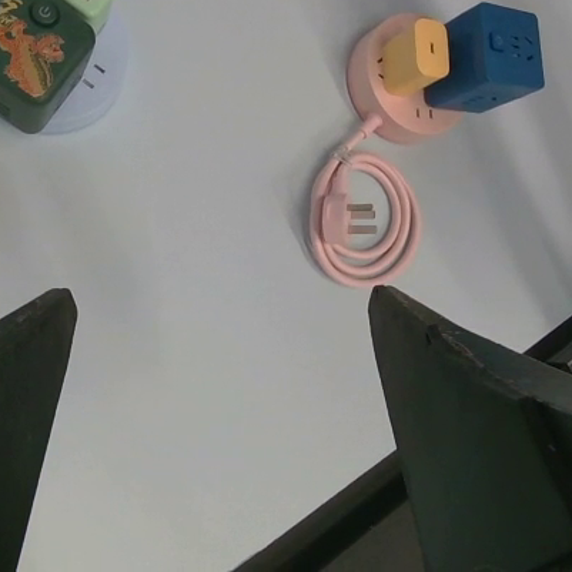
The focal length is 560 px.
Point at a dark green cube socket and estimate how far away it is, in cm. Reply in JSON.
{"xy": [19, 47], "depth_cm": 27.9}
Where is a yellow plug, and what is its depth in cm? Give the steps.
Location: (414, 54)
Opposite edges: (399, 34), (431, 83)
Span in pixels = sqrt((431 - 399)^2 + (83 - 34)^2) = 59 px
True span: about 4.3 cm
Distance from the camera = focal length * true span / span in pixels = 560 * 4.3 / 59 = 40.8 cm
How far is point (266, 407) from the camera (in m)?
0.398
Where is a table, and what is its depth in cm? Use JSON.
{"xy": [214, 308], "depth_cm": 39.3}
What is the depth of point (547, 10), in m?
0.544
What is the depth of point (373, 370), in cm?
43.1
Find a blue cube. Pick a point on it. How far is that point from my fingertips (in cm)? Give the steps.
Where the fingertips would meet: pixel (219, 300), depth: about 14.9 cm
Blue cube: pixel (492, 56), depth: about 39.1 cm
Ahead = object depth - fingertip depth = 39.1 - 14.9 = 24.2 cm
Right of the fingertips: about 19.0 cm
Down from the fingertips: about -14.3 cm
Distance = sqrt(ahead^2 + right^2 + down^2) = sqrt(24.2^2 + 19.0^2 + (-14.3)^2) = 33.9 cm
